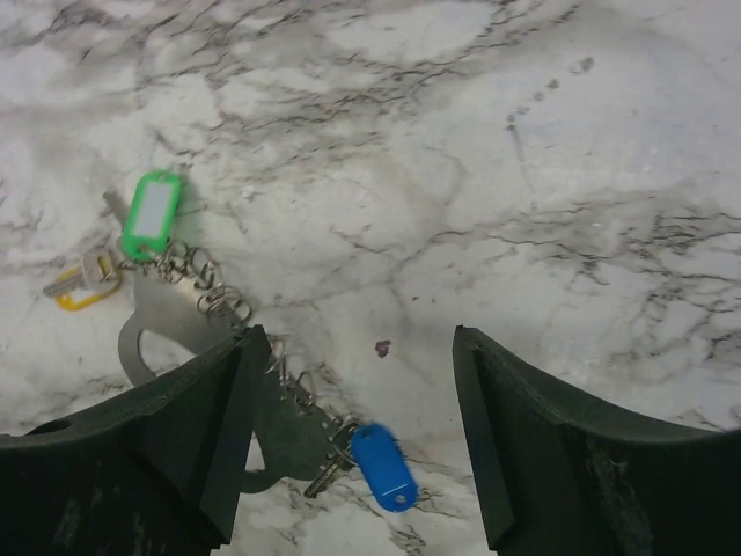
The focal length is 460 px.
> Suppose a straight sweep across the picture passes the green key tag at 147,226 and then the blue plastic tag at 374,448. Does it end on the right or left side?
right
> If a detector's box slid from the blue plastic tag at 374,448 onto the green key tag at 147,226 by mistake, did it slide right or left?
left
